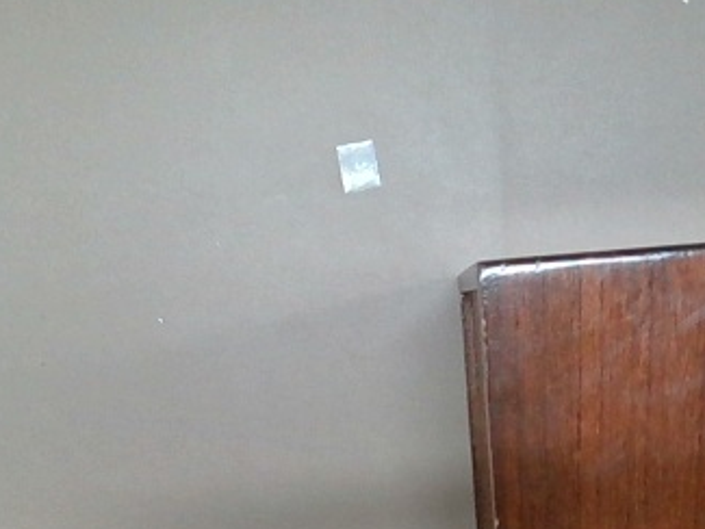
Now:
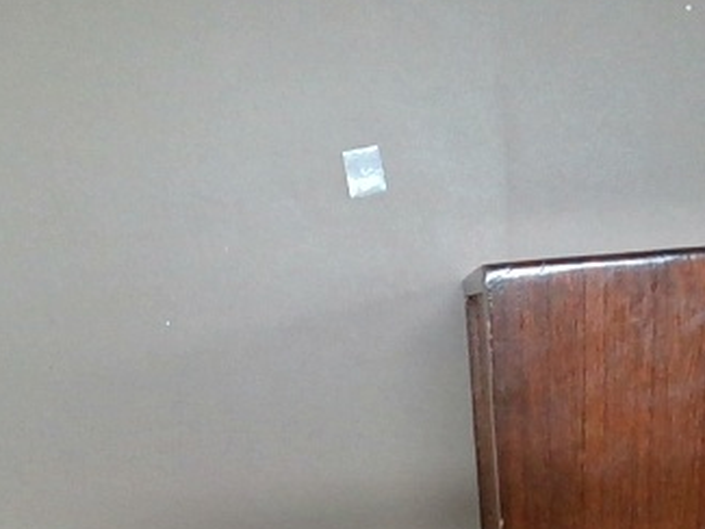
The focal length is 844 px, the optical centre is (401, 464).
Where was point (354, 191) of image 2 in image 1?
[348, 187]
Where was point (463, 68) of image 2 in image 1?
[458, 61]
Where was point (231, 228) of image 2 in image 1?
[223, 224]
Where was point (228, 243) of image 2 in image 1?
[221, 239]
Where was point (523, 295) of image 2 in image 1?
[518, 293]
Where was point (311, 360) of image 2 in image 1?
[305, 357]
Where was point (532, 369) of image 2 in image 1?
[527, 367]
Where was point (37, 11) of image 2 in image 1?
[27, 4]
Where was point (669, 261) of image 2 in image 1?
[665, 258]
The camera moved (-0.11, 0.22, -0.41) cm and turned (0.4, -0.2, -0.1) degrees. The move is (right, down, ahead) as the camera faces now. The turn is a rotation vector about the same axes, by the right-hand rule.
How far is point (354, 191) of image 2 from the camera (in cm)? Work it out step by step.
In image 1: (348, 187)
Lens distortion: small
With the camera's turn undone = (348, 187) rotated by (-0.4, 0.2, 0.1) degrees = (352, 193)
Parallax in x = 352 - 354 = -2 px, too small to triangulate
Estimated depth ≈ 55.1 cm
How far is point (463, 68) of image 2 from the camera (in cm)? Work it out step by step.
In image 1: (458, 61)
Lens distortion: small
With the camera's turn undone = (458, 61) rotated by (-0.4, 0.2, 0.1) degrees = (461, 68)
Parallax in x = 461 - 463 = -2 px, too small to triangulate
Estimated depth ≈ 53.6 cm
